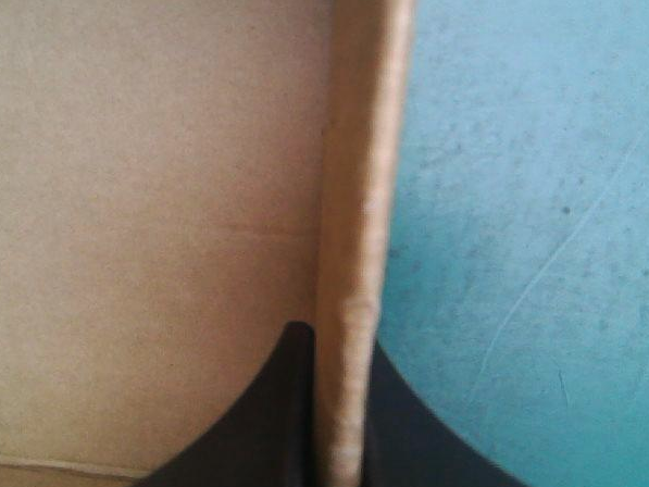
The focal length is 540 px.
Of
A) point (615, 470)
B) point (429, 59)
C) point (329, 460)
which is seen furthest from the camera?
point (615, 470)

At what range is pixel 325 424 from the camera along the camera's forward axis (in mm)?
89

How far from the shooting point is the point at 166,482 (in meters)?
0.063

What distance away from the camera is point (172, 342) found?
168 mm

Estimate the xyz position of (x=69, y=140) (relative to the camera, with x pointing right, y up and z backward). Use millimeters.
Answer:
(-73, 30, -154)

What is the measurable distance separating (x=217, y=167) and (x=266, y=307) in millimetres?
44

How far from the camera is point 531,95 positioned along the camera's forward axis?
0.147m

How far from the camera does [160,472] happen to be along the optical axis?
66 mm

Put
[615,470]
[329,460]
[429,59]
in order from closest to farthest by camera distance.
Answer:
[329,460], [429,59], [615,470]

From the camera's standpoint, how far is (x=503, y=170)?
0.500 feet

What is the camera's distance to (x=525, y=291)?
0.527 feet

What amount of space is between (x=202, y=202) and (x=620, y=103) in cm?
12.0

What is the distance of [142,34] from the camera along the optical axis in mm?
146

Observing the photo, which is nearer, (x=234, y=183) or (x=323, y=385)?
(x=323, y=385)

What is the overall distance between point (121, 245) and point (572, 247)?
133 mm

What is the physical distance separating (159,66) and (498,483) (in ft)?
0.432

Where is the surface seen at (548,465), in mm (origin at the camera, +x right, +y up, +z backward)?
(70, -69, -173)

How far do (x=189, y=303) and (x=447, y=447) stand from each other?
108 mm

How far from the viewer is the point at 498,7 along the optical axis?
0.142 m

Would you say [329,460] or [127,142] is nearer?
[329,460]

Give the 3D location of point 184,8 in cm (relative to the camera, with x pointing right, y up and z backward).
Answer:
(-3.8, 6.4, -14.4)

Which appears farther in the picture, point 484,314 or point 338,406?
point 484,314

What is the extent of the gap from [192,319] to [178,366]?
16mm
